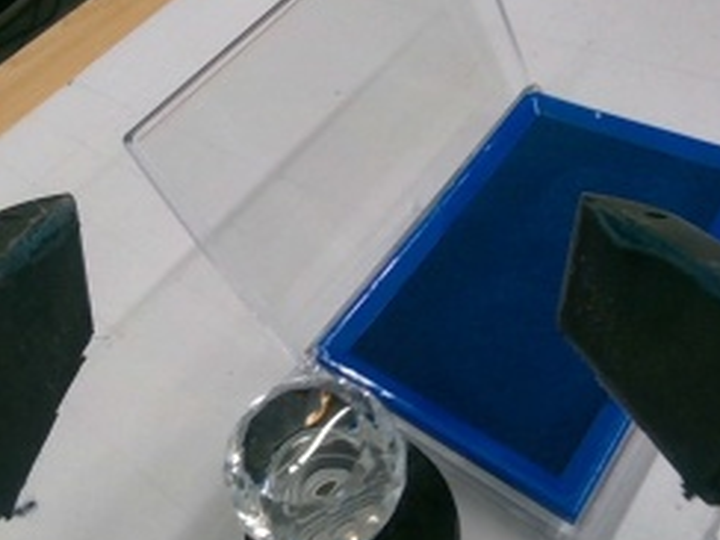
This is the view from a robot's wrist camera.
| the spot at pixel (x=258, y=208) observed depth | 18 cm |
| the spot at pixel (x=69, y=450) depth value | 20 cm |
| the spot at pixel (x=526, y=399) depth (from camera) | 18 cm |
